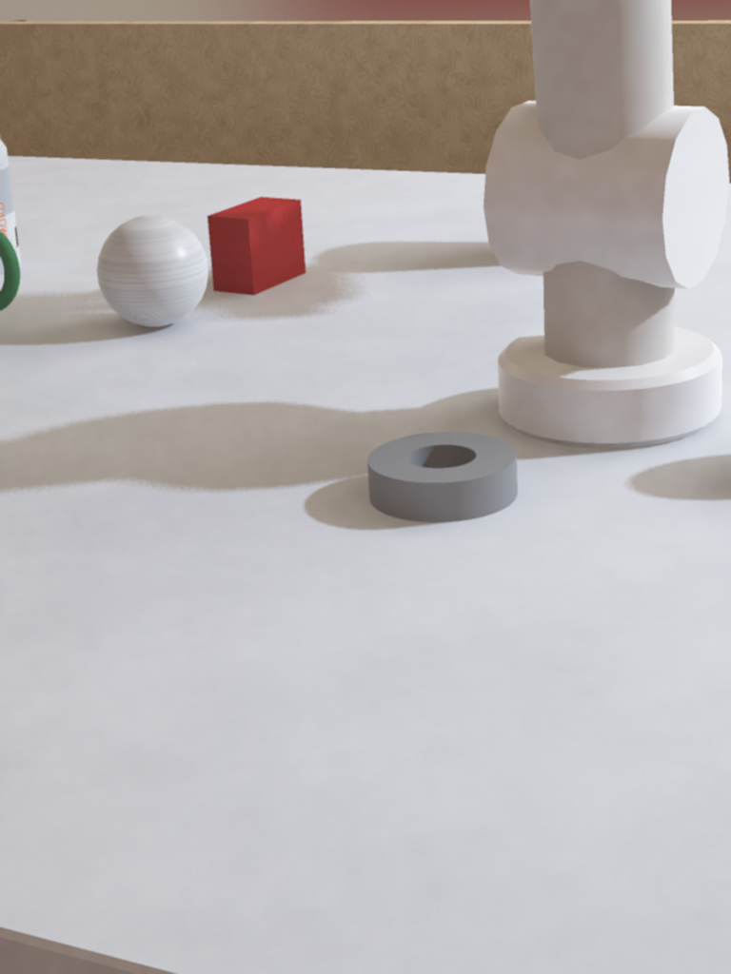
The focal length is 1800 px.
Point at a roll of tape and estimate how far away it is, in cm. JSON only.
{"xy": [443, 477], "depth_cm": 80.2}
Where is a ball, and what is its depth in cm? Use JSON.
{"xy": [152, 270], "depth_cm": 109.6}
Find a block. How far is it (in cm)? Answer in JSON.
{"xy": [256, 244], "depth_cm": 119.2}
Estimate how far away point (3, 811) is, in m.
0.588
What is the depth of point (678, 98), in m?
1.615
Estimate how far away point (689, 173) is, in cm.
85.3
